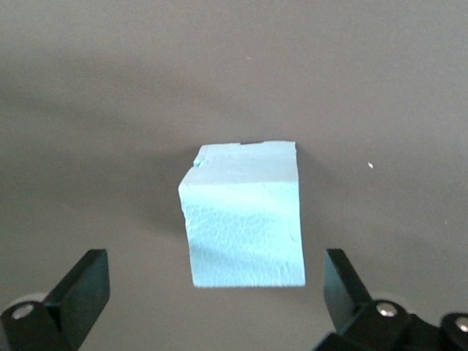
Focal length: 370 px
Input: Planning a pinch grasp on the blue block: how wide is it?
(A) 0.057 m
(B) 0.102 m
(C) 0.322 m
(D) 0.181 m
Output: A
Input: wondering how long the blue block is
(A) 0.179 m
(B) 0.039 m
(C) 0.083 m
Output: C
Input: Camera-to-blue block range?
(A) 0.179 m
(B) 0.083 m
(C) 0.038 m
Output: A
